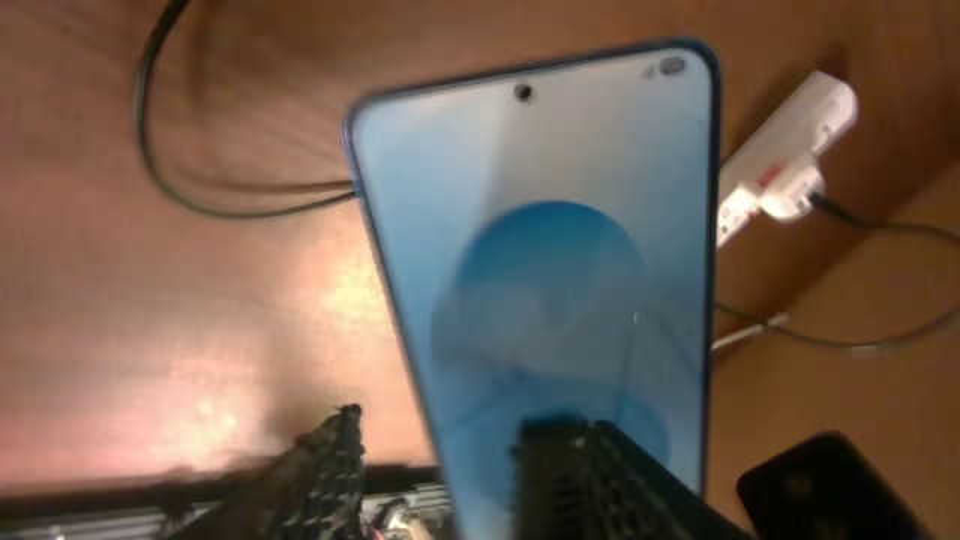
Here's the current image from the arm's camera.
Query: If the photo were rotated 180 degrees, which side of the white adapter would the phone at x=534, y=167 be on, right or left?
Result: Right
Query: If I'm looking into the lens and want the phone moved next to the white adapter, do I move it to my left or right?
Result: Left
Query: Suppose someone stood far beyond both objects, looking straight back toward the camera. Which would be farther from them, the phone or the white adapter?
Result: The phone
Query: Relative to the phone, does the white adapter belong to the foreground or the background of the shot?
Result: The background
